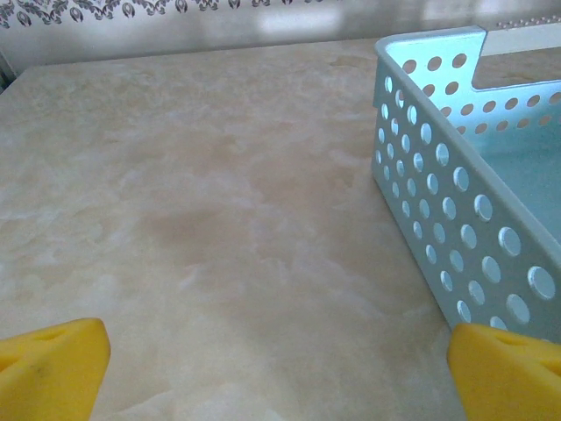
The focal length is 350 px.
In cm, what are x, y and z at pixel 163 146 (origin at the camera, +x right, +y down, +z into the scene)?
(-8.9, -5.4, 27.5)

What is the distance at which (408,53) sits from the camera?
184 mm

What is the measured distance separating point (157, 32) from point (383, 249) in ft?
1.222

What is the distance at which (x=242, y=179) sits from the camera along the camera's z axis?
0.241m

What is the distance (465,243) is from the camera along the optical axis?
127 millimetres

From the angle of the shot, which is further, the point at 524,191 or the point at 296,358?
the point at 524,191

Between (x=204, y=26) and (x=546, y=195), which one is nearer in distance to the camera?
(x=546, y=195)

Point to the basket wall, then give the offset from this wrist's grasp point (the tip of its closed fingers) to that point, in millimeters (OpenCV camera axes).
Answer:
(439, 193), offset (66, -42, 46)

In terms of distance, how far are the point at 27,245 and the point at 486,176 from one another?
246 millimetres

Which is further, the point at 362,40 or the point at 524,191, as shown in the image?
the point at 362,40

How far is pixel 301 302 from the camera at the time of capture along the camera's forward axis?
0.571ft

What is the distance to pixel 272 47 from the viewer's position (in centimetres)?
39.5

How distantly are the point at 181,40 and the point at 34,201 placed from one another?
269 mm

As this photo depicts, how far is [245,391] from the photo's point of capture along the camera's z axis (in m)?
0.147

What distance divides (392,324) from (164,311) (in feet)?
0.370

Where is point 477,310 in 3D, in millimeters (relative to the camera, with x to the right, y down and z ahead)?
(76, 36, 128)

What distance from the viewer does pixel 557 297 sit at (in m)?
0.087

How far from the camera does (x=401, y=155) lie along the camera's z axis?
174 mm
